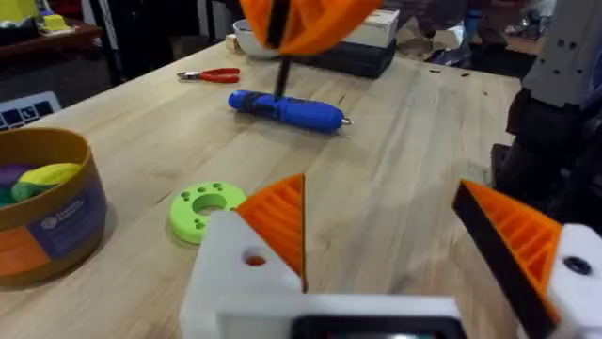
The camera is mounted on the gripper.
### Measure the blue screwdriver at <316, 116> for me, longest side. Answer in centimeters. Just the number.
21.9

### How wide is the blue screwdriver at <316, 116>, for grasping purposes, in centimeters? Just the number.
4.2

### For this image, determine the depth of the white bowl at <251, 47>. Answer in centimeters. Just the number.
82.0

### The blue screwdriver at <316, 116> is how far from the camera, in centimeters? Just the number.
55.0

